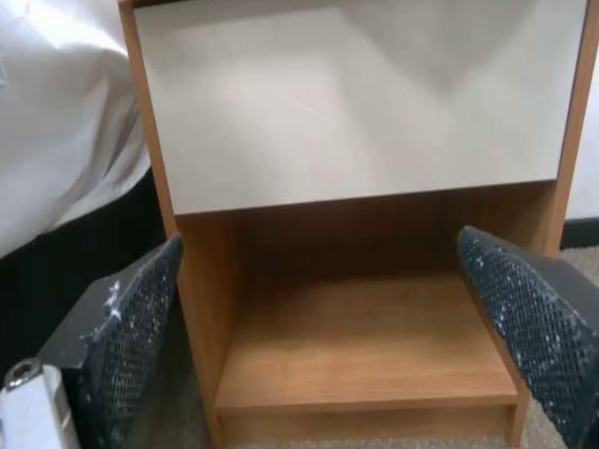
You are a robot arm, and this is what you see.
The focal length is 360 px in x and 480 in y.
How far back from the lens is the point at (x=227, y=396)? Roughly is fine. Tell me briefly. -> Estimated at 49 cm.
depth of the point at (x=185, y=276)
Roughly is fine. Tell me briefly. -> 39 cm or so.
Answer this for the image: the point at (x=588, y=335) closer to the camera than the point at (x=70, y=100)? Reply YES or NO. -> YES
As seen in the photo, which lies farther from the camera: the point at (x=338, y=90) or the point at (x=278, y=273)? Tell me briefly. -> The point at (x=278, y=273), by depth.
